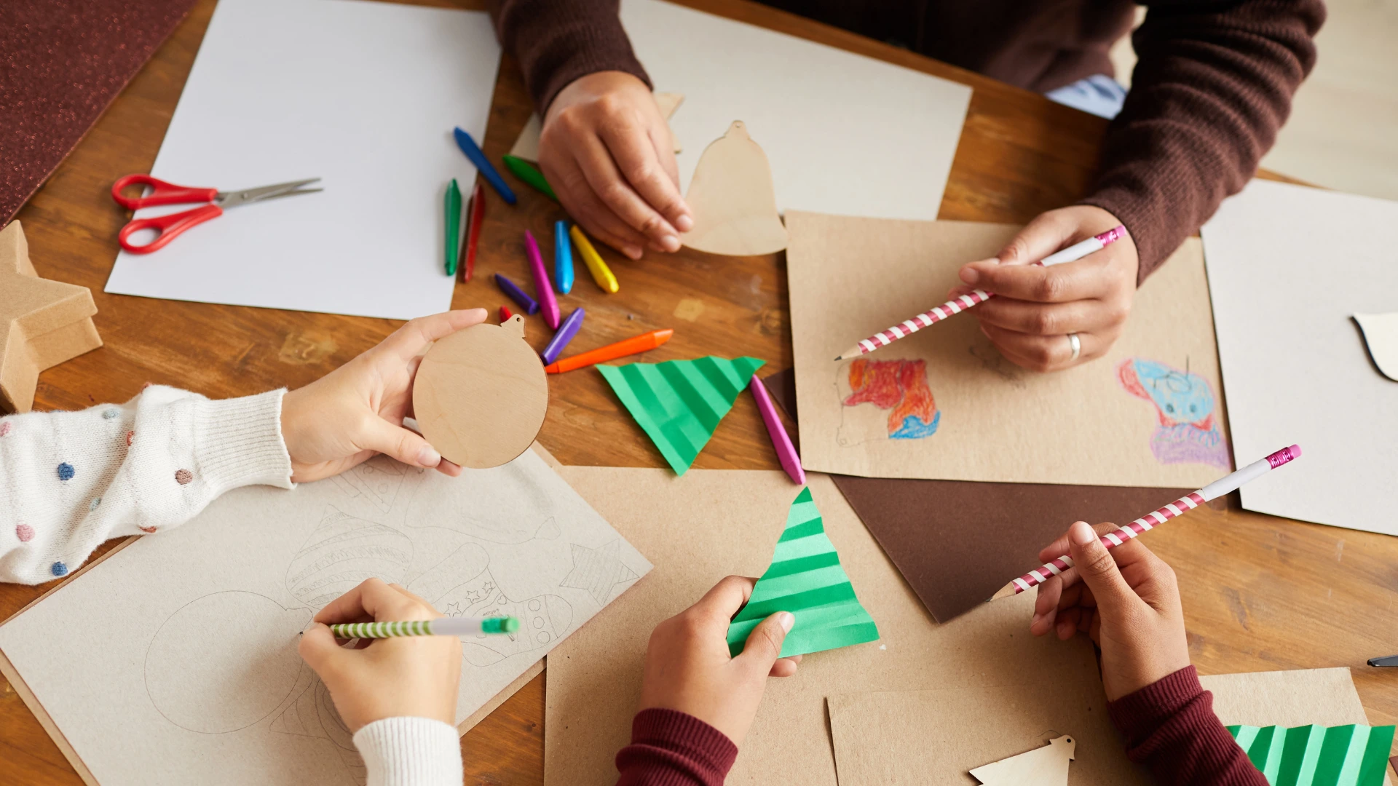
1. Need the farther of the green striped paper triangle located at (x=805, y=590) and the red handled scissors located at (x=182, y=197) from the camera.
the red handled scissors
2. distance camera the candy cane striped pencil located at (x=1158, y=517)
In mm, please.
approximately 586 mm
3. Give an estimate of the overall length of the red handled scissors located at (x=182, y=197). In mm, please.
approximately 132 mm
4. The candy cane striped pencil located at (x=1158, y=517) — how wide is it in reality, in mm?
approximately 7 mm
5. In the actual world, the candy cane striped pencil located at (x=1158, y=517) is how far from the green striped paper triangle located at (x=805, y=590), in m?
approximately 0.205 m
